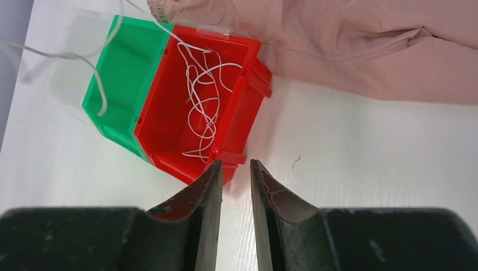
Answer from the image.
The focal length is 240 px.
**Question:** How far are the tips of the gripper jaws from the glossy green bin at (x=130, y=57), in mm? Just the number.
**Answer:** 316

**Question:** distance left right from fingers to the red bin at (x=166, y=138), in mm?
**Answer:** left by 94

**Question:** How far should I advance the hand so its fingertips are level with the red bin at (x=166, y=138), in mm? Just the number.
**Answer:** 124

